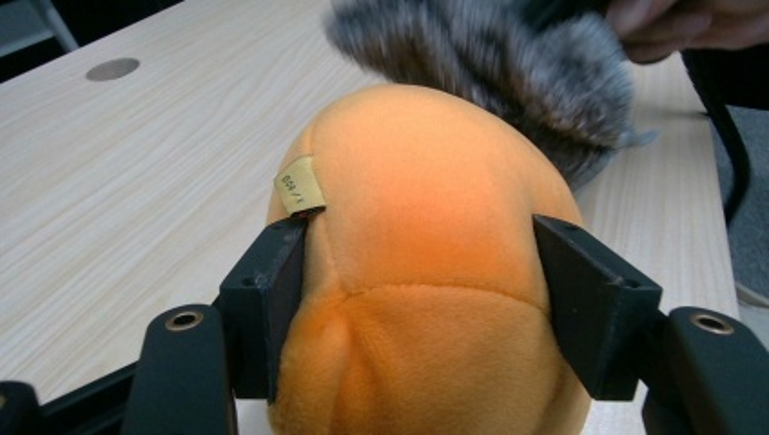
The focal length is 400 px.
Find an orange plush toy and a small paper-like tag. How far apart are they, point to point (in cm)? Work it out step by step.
Orange plush toy: at (427, 272), depth ≈ 8.0 cm
Small paper-like tag: at (298, 185), depth ≈ 9.2 cm
Gap in the image plane ≈ 3.4 cm
Depth gap = 9.2 − 8.0 = 1.2 cm
Distance = √(gap in the image plane² + depth gap²) = √(3.4² + 1.2²) = 3.6 cm
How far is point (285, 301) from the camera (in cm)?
7.7
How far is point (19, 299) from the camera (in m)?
0.205
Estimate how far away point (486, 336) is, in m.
0.078
